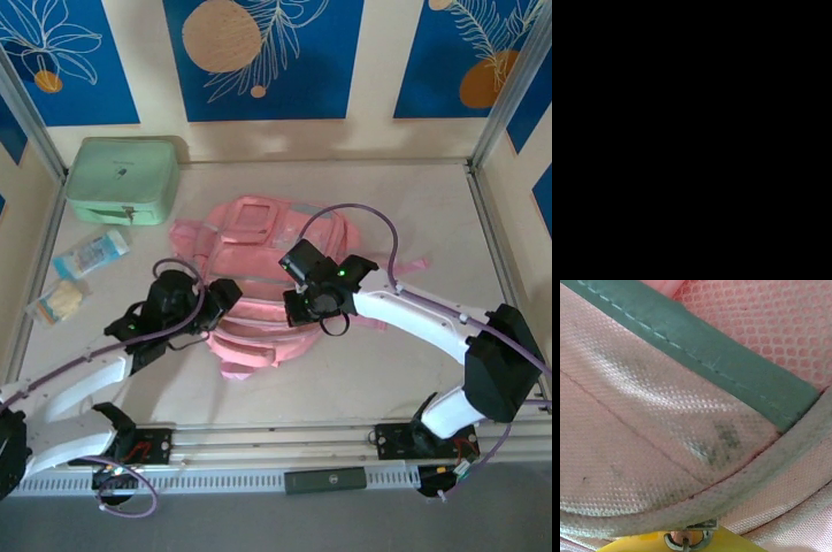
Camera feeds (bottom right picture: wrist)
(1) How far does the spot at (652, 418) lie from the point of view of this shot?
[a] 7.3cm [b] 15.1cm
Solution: [a]
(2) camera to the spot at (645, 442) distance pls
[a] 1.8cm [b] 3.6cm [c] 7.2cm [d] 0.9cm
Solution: [c]
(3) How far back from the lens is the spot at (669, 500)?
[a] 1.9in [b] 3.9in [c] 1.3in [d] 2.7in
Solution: [d]
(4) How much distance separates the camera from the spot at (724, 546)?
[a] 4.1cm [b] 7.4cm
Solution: [b]
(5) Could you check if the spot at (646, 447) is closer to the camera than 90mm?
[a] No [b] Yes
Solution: [b]
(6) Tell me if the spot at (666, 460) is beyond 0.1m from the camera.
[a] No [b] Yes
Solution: [a]
